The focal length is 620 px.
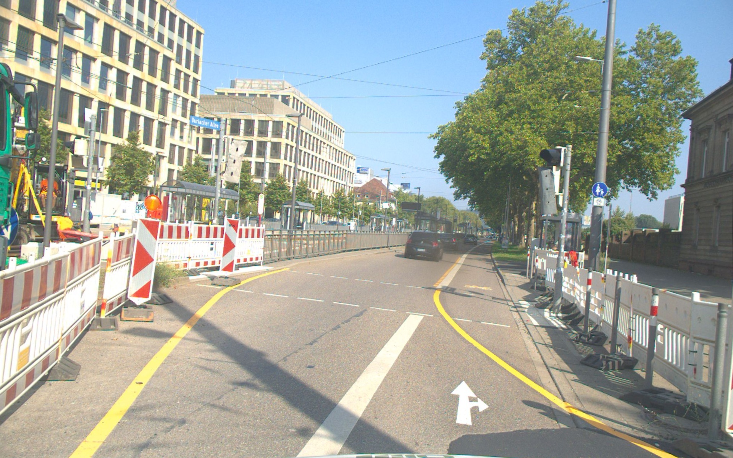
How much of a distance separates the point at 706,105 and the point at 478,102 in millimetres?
13691

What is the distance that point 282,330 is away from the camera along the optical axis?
296 inches

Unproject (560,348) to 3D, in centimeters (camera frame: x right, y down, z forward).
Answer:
(244, 153, 799)

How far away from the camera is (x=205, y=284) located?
1103 cm

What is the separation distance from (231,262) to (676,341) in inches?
334

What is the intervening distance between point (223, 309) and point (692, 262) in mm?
35276

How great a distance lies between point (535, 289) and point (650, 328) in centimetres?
957

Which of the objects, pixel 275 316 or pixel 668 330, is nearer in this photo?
pixel 668 330

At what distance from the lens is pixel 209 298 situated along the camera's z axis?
30.3 feet

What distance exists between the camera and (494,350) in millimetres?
7617

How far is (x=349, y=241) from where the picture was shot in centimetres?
2772

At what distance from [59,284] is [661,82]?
139 feet

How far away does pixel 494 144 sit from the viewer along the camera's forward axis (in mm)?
41505

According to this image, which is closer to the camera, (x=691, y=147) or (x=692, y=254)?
(x=692, y=254)

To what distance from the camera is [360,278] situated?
49.2ft

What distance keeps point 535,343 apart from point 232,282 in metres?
5.92

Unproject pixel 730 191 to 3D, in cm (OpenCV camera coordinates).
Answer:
(1846, -169, 3176)

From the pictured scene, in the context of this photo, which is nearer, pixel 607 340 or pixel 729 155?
pixel 607 340

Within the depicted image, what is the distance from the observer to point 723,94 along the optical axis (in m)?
33.9

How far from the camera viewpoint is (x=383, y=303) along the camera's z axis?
1073 centimetres

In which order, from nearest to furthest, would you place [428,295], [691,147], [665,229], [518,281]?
1. [428,295]
2. [518,281]
3. [691,147]
4. [665,229]

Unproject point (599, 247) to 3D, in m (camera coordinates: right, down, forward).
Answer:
(9.02, 0.82, 24.49)

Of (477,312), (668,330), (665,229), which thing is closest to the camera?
(668,330)
